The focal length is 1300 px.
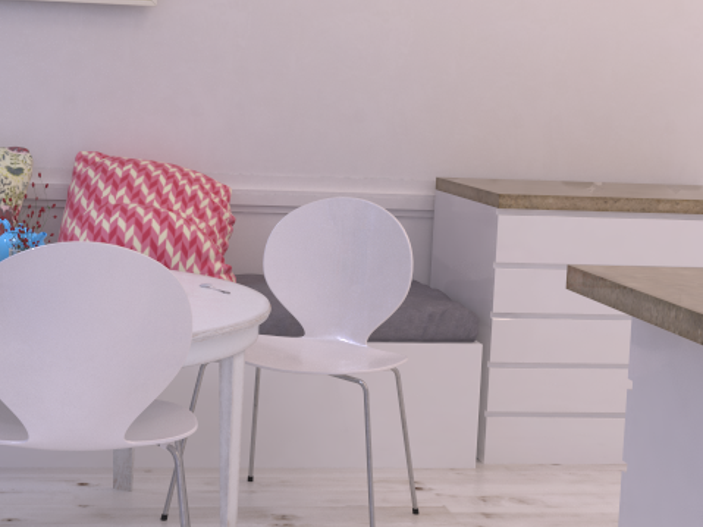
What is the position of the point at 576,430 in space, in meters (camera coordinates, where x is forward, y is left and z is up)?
(4.21, -0.69, -0.52)

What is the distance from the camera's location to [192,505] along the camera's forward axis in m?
3.56

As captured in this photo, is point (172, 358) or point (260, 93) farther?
point (260, 93)

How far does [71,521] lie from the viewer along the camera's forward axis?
336cm

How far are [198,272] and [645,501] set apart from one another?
1.94 m

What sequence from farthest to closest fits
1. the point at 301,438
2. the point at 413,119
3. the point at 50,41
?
the point at 413,119, the point at 50,41, the point at 301,438

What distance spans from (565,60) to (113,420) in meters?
2.78

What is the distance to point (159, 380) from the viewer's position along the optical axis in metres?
2.53

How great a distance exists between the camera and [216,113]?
4501 mm

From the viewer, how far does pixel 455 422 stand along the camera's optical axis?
406 centimetres

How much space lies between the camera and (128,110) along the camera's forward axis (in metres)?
4.43

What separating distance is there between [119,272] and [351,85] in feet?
7.58

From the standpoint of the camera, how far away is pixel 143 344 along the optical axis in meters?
2.48

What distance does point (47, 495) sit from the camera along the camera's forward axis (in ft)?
11.7

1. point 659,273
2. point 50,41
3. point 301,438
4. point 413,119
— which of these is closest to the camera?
point 659,273

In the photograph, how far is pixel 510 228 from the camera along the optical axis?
13.3 feet

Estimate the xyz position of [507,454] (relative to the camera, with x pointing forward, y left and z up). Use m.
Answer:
(4.17, -0.48, -0.59)

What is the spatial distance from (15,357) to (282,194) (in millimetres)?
2221

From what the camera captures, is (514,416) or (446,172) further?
(446,172)

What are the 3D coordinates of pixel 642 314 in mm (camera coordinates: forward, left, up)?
(2157, -462, -80)

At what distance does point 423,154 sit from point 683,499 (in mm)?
2538

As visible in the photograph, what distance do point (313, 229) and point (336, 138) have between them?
3.32ft
